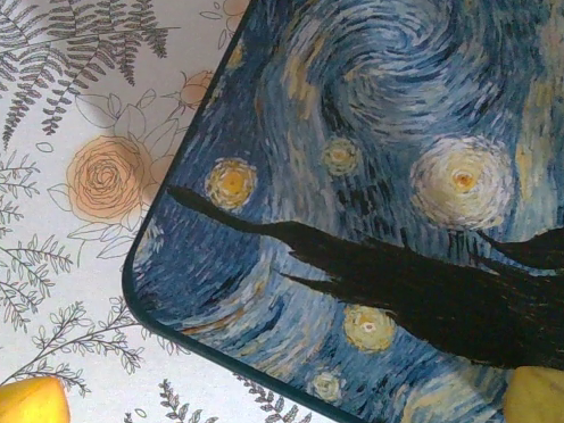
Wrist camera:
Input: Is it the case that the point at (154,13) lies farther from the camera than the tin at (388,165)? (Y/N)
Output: Y
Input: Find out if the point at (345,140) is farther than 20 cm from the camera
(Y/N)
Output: N
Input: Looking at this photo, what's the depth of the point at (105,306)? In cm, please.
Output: About 18.4 cm
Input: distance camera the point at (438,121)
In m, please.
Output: About 0.135 m
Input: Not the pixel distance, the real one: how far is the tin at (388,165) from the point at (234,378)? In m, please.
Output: About 0.101 m
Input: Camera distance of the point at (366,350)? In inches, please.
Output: About 5.0 in
